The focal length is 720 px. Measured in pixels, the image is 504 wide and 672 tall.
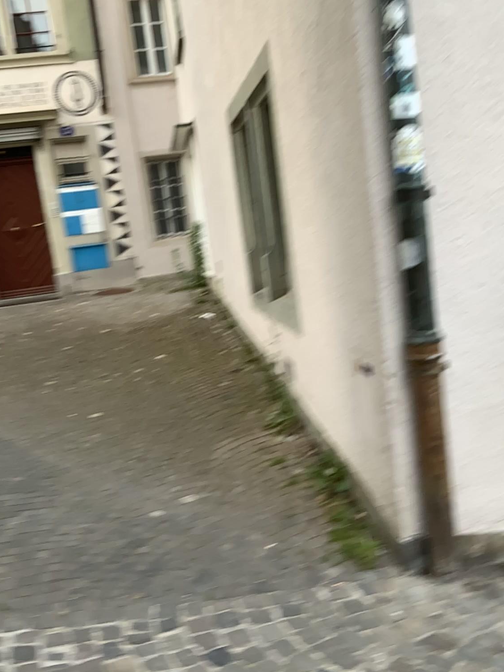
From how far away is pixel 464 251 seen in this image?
2701 mm

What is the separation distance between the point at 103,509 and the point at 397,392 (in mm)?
1691

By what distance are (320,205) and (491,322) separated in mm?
1027

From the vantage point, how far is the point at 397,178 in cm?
254

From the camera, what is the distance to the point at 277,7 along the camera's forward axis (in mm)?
3750

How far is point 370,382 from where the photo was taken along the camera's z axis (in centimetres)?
298

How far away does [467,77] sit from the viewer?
261cm

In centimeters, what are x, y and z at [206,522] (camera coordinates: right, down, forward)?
(-21, 88, 334)

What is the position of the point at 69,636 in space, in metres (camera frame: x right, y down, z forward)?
(-0.63, 1.04, 2.44)

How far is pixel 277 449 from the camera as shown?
13.9ft

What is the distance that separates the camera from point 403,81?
2491mm

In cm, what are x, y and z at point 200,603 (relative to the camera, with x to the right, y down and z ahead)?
(-19, 99, 263)

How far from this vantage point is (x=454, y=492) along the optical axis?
2.83m

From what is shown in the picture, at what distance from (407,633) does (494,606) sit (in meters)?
0.36

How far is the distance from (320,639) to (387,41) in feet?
6.70

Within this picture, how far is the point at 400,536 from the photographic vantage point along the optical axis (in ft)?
9.39

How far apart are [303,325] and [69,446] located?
174cm

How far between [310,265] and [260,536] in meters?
1.46
